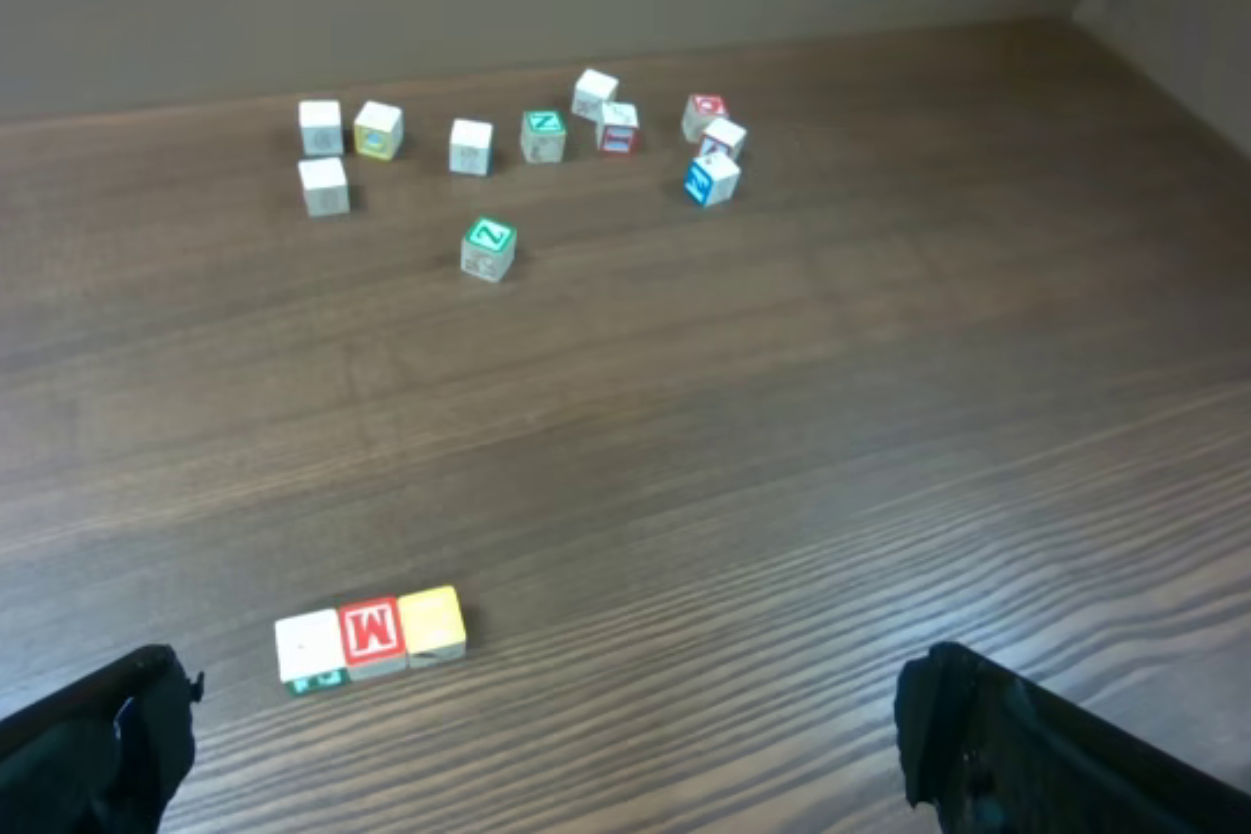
The green-faced cube at (x=489, y=244) and the blue-marked cube at (x=710, y=184) are 20.2 cm apart.
The yellow cube at (x=432, y=624) is roughly 3.0 cm across.
For the blue-marked cube at (x=710, y=184) versus the green-faced cube at (x=489, y=244), closer to the camera is the green-faced cube.
